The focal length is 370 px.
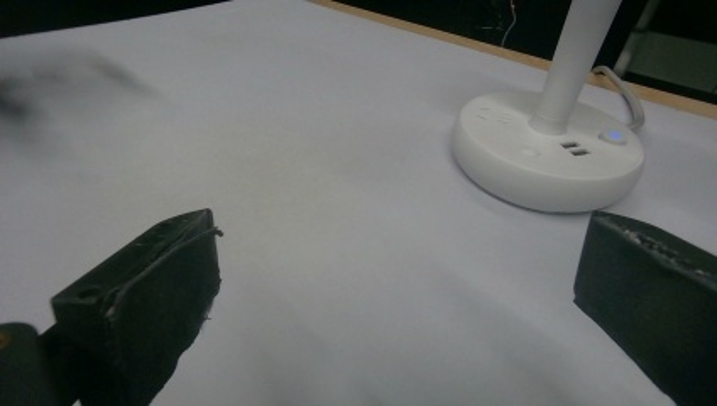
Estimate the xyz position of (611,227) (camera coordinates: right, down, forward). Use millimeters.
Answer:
(54, 5, 77)

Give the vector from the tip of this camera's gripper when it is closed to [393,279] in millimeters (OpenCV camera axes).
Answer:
(9, 32, 72)

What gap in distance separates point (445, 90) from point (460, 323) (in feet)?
0.830

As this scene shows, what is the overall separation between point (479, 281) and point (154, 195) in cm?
19.7

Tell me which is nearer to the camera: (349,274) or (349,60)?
(349,274)

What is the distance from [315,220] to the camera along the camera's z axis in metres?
0.214

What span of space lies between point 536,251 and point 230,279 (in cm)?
16.3

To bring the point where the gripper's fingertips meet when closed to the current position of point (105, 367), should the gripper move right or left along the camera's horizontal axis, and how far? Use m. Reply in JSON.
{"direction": "left", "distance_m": 0.048}

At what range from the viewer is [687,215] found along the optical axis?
0.758 ft

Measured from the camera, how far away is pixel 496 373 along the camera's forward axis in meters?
0.150

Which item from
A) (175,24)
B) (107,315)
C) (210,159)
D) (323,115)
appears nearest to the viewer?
(107,315)

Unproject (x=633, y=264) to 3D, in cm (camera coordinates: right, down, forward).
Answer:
(5.5, 1.2, 7.2)

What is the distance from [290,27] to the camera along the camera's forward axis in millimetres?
489

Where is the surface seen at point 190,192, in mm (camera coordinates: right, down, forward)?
(-106, -7, 232)

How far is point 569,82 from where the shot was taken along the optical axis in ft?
0.712

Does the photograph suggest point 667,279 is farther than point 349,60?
No

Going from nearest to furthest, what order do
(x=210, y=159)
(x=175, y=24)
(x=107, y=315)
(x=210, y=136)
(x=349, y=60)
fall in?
1. (x=107, y=315)
2. (x=210, y=159)
3. (x=210, y=136)
4. (x=349, y=60)
5. (x=175, y=24)

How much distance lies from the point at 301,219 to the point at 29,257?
14.0cm

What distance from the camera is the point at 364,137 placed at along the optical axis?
0.938 feet

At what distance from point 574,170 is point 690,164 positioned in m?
0.142

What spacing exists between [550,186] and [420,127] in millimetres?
121

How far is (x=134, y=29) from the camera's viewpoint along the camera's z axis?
0.460 m

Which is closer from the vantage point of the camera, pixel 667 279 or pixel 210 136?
pixel 667 279

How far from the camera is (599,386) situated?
14.6 cm

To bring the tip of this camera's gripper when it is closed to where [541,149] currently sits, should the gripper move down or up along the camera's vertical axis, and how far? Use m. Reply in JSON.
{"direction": "up", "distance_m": 0.039}

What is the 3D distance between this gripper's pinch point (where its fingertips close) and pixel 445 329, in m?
0.078

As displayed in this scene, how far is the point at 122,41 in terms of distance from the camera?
0.428 m
